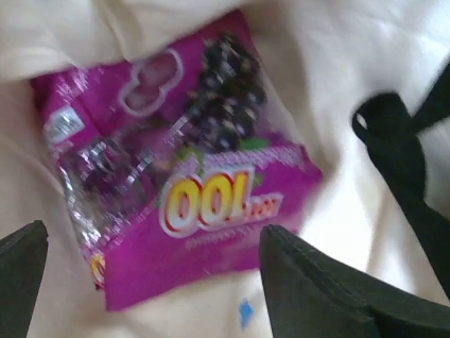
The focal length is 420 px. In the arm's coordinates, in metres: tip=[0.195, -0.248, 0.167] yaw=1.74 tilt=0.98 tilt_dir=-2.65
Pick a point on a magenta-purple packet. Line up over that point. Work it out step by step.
Magenta-purple packet: pixel (180, 199)
Where the gripper would land: (230, 221)
Gap right in the picture ≈ -0.019 m
Gap up in the picture ≈ 0.011 m
Picture right, in the arm's axes = (cos(yaw), sin(yaw)) = (cos(1.74), sin(1.74)) = (-0.168, 0.986)
Picture up, in the arm's axes = (-sin(yaw), cos(yaw)) = (-0.986, -0.168)
Move = gap right × picture right + gap up × picture up = -0.019 × (-0.168, 0.986) + 0.011 × (-0.986, -0.168) = (-0.008, -0.021) m
Goal = tip + move = (0.195, -0.248) + (-0.008, -0.021) = (0.187, -0.269) m
Length of the move = √((-0.008)² + (-0.021)²) = 0.022 m
Lined up to begin with (within 0.02 m)? 0.022 ≥ 0.02, so no
